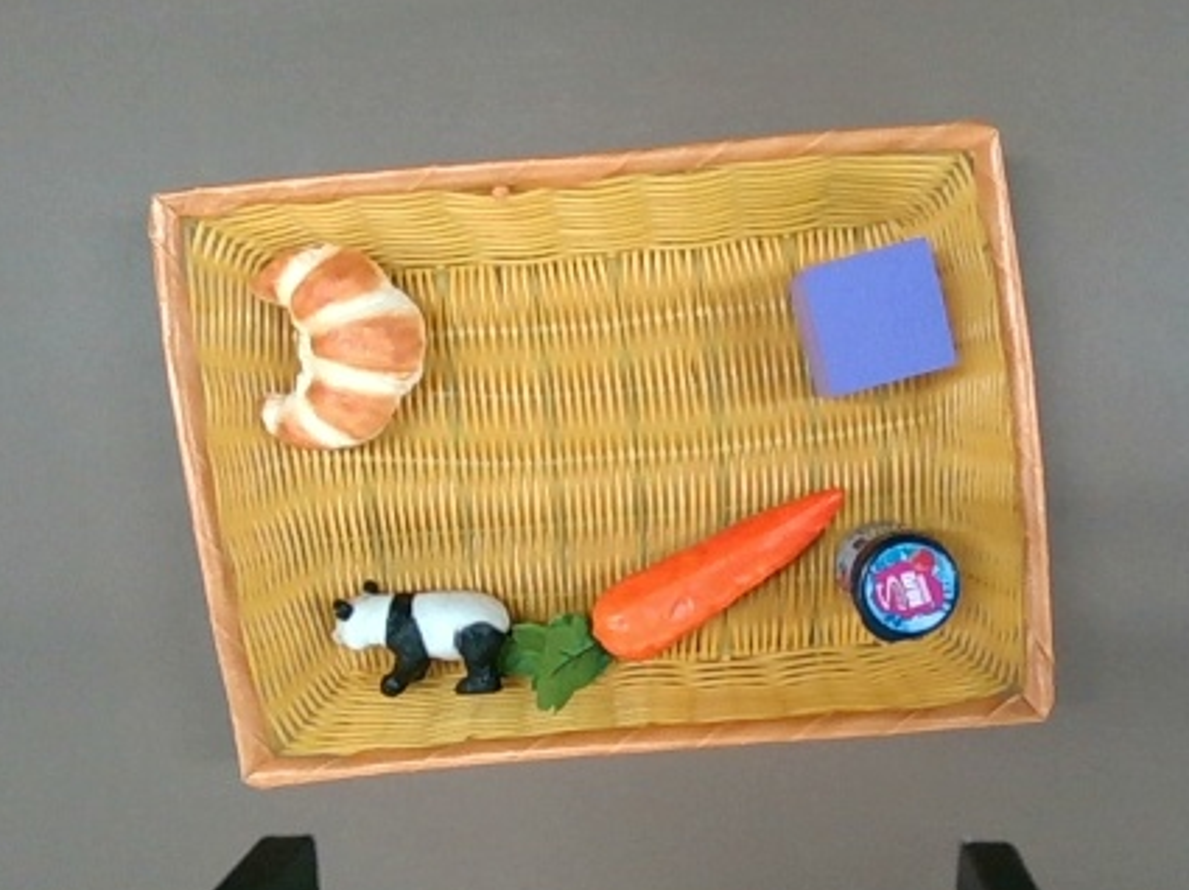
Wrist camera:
### Would you mind estimating how wide the basket is? Answer in inches. Just the number.
11

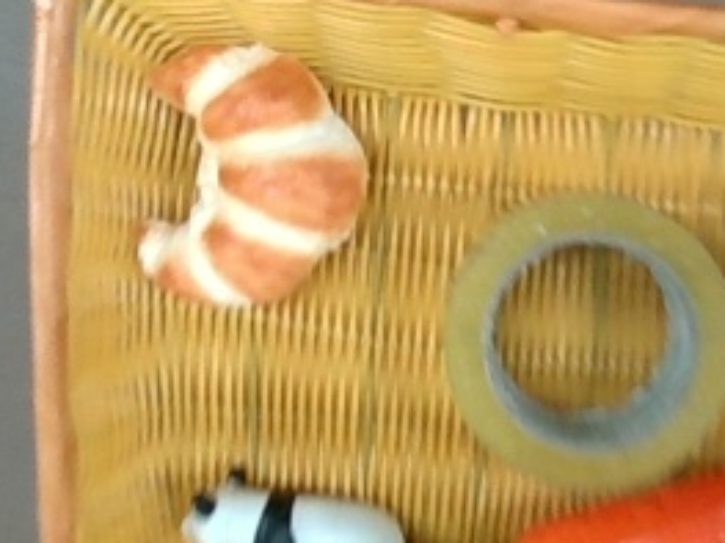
### Would you mind estimating how wide the tape is? Answer in inches. Just the number.
4

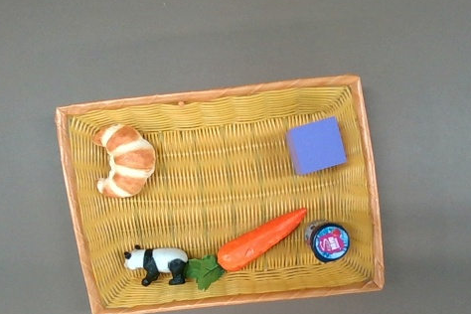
### Would you mind estimating how wide the yellow-orange woven tray is? Answer in inches. Just the number.
11

